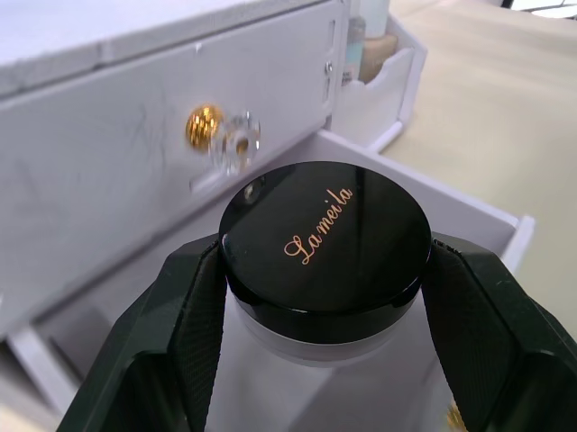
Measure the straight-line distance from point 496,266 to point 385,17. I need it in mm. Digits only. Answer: 203
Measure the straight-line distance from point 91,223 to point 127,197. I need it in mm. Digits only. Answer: 11
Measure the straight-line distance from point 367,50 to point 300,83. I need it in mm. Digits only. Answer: 109
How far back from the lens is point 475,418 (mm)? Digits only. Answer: 65
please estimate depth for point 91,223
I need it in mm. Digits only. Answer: 91
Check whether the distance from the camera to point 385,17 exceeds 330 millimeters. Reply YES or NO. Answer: NO
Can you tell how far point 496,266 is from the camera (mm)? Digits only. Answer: 69
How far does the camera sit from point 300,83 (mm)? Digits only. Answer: 135
